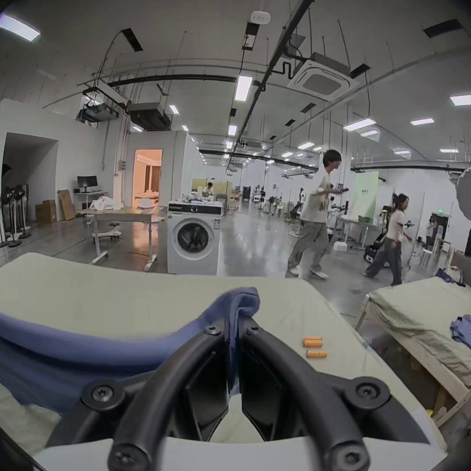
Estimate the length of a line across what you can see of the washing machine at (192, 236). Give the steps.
Actual size ≈ 58.0 cm
Opposite edges: (167, 236), (219, 238)
Size in the image = √((219 − 167)² + (238 − 236)²) = 52 px
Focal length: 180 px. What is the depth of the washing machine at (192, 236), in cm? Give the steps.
Depth = focal length × actual size / size in the image = 180 × 58.0 / 52 = 200.8 cm
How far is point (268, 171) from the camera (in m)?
7.822
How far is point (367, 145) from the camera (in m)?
7.685
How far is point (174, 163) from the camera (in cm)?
613.7
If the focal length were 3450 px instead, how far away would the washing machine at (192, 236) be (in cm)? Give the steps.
Depth = focal length × actual size / size in the image = 3450 × 58.0 / 52 = 3848.1 cm
